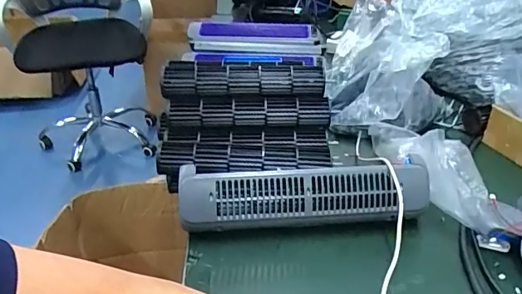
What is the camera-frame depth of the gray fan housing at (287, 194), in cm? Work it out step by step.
Edges: (178, 197), (429, 197)
True span parallel to the image plane ≈ 31.3 cm
Apparent span = 429 - 178 = 251 px
Focal length ≈ 470 px
Depth = focal length * true span / apparent span = 470 * 31.3 / 251 = 58.6 cm
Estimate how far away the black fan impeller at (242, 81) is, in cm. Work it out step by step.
Edges: (162, 79), (324, 77)
True span parallel to the image plane ≈ 21.9 cm
Apparent span = sqrt((324 - 162)^2 + (79 - 77)^2) = 162 px
Depth = focal length * true span / apparent span = 470 * 21.9 / 162 = 63.5 cm
